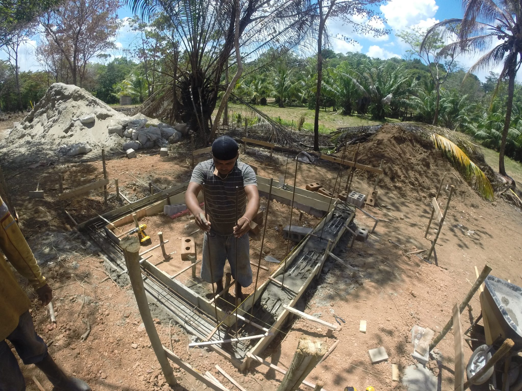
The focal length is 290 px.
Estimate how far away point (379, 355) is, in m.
3.033
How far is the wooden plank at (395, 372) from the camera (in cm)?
288.9
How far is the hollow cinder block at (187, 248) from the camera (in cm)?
420.3
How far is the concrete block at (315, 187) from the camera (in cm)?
626.2
